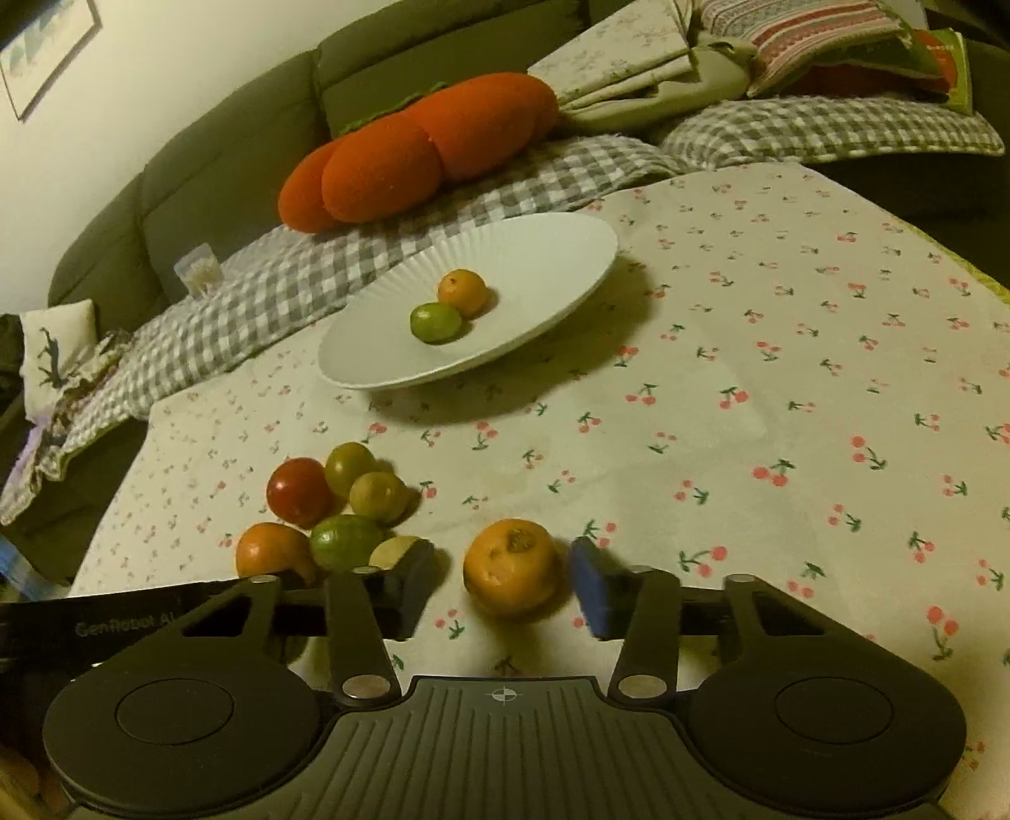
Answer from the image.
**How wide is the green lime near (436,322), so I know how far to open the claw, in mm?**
38 mm

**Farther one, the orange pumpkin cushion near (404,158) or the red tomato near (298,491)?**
the orange pumpkin cushion

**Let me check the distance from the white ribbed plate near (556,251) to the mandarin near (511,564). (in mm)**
241 mm

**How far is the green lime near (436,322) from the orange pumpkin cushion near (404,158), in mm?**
212 mm

